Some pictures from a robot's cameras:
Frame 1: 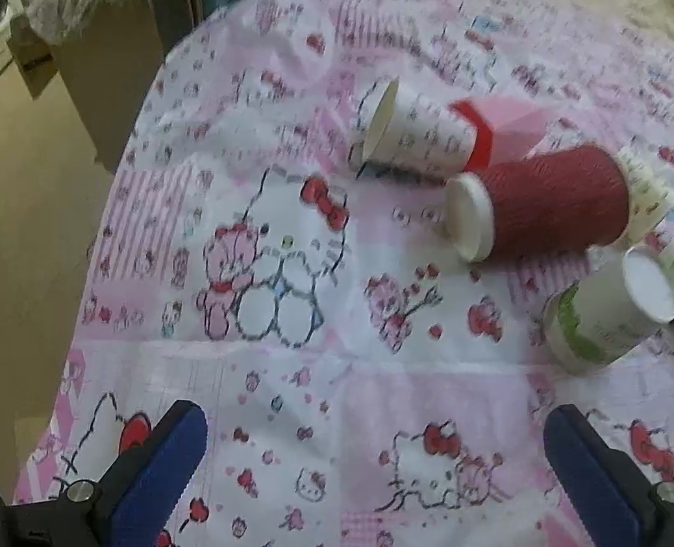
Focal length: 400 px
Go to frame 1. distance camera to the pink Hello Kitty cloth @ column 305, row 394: 0.22 m
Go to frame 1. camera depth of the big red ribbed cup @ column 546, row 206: 0.23 m
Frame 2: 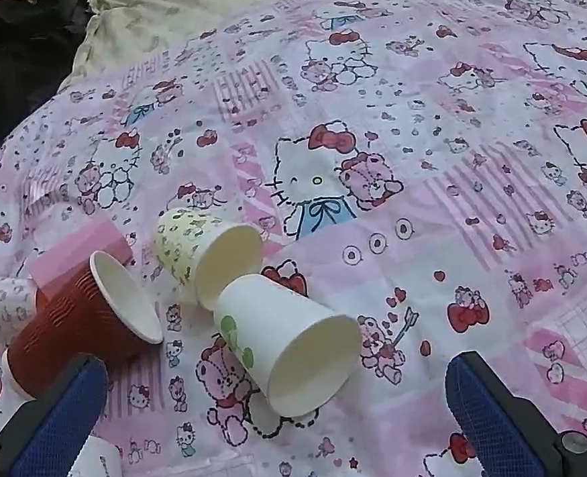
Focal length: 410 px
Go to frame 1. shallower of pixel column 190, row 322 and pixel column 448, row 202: pixel column 190, row 322
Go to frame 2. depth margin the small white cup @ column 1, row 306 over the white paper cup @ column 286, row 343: 0.10 m
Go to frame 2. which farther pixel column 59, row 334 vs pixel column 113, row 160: pixel column 113, row 160
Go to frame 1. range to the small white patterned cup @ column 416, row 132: 0.27 m
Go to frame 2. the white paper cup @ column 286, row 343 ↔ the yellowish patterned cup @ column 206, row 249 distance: 0.10 m
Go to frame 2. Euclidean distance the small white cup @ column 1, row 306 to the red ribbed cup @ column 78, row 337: 0.13 m
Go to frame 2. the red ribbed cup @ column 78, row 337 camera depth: 0.26 m
